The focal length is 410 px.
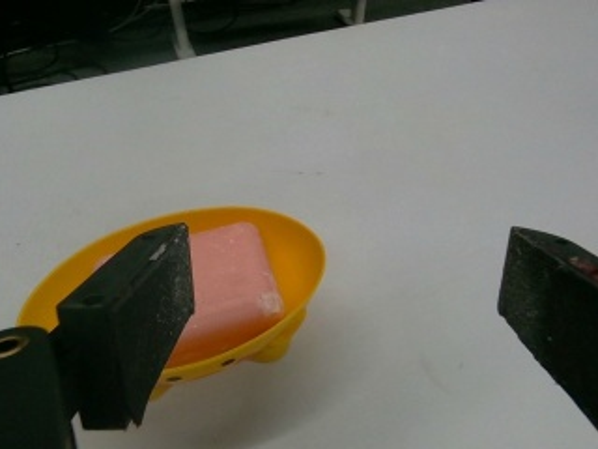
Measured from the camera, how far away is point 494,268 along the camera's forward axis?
24.7 centimetres

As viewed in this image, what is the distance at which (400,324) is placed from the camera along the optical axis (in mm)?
224

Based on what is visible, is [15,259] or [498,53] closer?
[15,259]

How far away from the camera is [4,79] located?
1365 mm

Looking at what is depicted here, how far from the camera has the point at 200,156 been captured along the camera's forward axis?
0.982ft

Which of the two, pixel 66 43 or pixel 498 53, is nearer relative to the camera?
pixel 498 53

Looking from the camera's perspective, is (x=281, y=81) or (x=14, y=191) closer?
(x=14, y=191)

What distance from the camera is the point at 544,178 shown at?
0.967 feet

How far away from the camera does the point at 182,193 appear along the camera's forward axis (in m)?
0.28

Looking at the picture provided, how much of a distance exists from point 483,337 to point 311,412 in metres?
0.10

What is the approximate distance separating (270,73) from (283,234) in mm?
218

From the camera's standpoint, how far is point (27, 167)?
0.29 meters

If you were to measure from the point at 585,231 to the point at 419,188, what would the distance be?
11.3cm

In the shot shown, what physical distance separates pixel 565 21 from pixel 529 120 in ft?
0.68

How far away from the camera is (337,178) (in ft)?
0.95

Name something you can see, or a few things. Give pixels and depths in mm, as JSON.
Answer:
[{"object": "yellow soap dish", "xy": [299, 257], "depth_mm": 196}, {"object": "pink soap bar", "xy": [232, 281], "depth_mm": 175}]

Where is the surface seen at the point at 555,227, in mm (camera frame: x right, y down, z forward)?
(173, 2, 268)

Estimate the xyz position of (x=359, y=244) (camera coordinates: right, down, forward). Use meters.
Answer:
(0.038, 0.012, 0.255)
